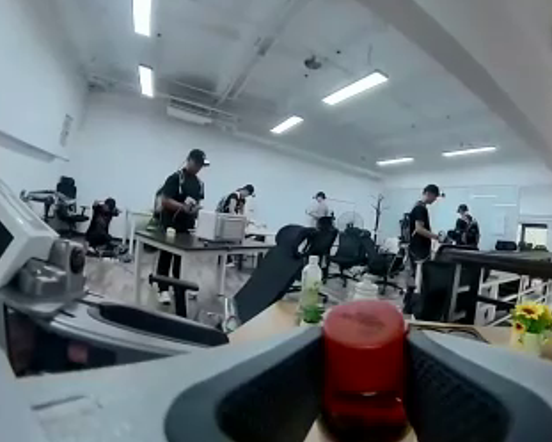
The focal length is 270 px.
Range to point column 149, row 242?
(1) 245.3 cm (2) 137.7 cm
1
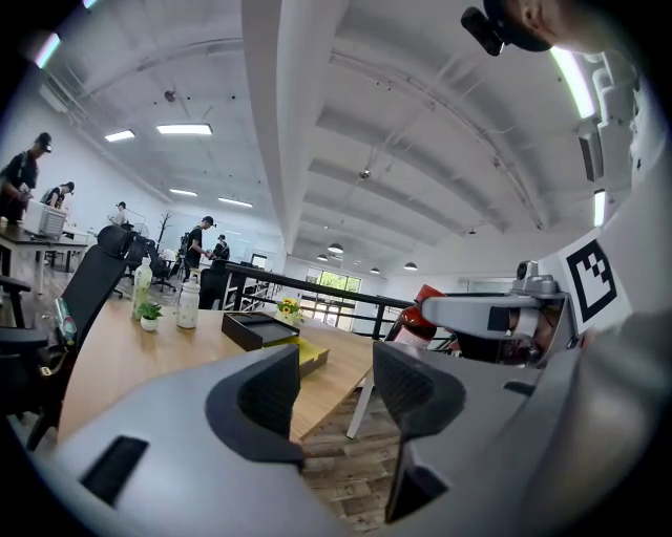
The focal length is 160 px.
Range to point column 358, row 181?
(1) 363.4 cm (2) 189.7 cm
1
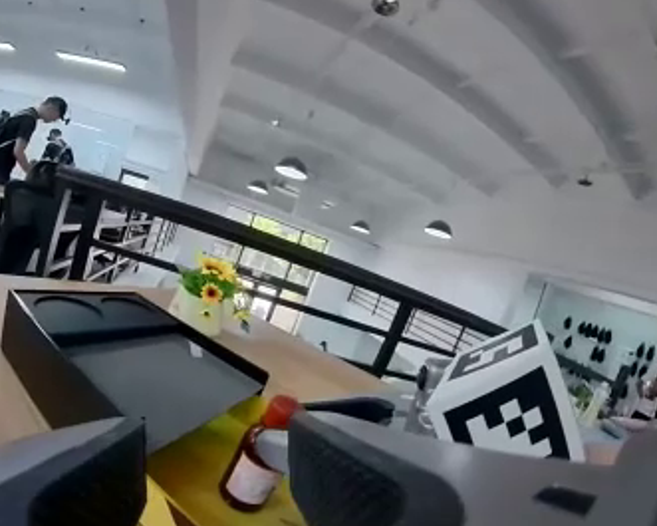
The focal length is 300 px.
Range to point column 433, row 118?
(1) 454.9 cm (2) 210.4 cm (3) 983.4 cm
1
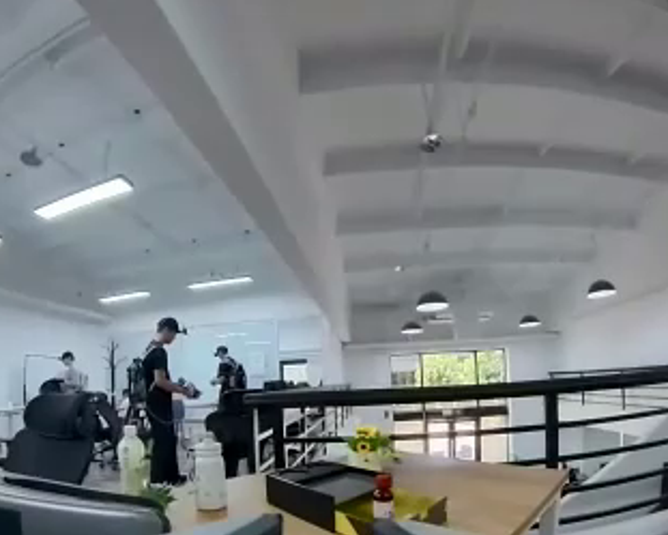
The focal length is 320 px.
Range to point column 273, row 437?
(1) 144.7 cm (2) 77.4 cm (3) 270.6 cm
1
